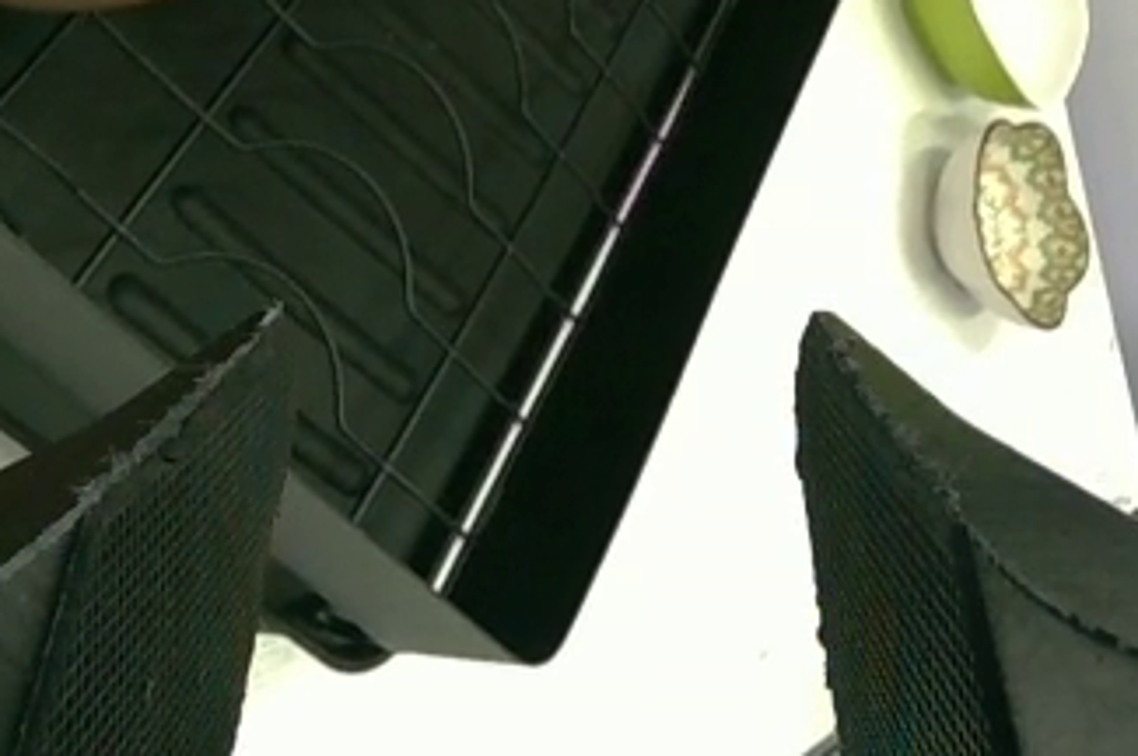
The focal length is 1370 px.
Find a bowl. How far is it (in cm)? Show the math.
Position in the image: (1010, 215)
Opposite edges: (1011, 120), (1011, 320)
Apparent size = 320 - 120 = 200 px
Real size: about 9.7 cm
Distance from the camera = focal length * real size / apparent size = 1370 * 9.7 / 200 = 66.4 cm
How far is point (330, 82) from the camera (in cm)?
38.5
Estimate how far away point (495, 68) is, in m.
0.423
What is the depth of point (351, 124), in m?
0.387
